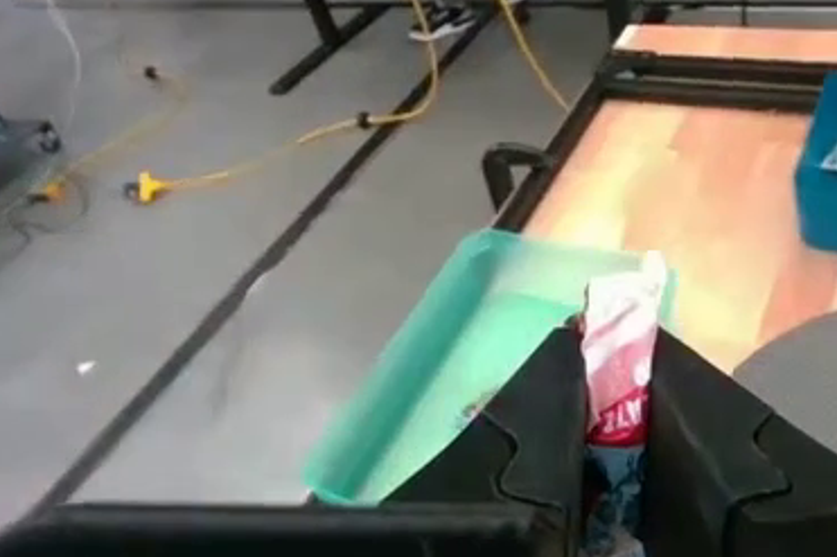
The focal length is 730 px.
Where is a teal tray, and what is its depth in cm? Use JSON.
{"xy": [504, 292], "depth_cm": 65.8}
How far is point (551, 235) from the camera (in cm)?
71.0
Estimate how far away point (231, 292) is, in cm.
220.5
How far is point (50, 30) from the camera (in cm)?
447.8
